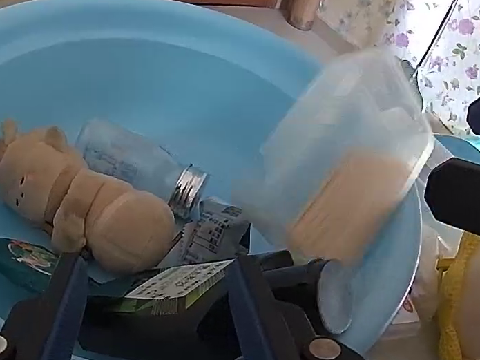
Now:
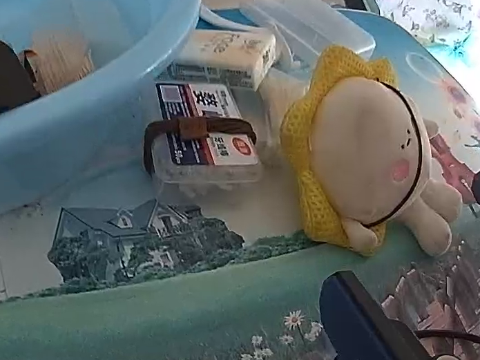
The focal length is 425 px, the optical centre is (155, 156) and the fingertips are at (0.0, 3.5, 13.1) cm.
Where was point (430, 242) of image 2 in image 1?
out of view
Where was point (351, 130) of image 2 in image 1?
out of view
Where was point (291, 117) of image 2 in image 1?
[451, 282]
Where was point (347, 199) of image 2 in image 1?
[473, 345]
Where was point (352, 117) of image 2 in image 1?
out of view
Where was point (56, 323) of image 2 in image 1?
out of view
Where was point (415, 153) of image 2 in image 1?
out of view
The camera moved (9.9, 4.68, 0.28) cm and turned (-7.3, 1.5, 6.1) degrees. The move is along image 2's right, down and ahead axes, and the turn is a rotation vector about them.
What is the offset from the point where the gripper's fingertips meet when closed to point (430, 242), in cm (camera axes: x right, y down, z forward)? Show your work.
Same point in image 1: out of view, so can't triangulate
Estimated depth ~ 20.4 cm
Right of the camera ~ 15.8 cm
Down from the camera ~ 5.0 cm
Offset = (right, down, depth) - fingertips = (15.8, 5.0, 20.4) - (0.0, 3.5, 13.1) = (15.8, 1.5, 7.3) cm
Is that point where the fingertips would close? no
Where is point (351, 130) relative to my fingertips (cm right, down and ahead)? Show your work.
Same point in image 1: out of view, so can't triangulate
Estimated depth ~ 18.8 cm
Right of the camera ~ 9.3 cm
Down from the camera ~ -1.2 cm
Offset = (right, down, depth) - fingertips = (9.3, -1.2, 18.8) - (0.0, 3.5, 13.1) = (9.3, -4.7, 5.7) cm
Is that point where the fingertips would close? no
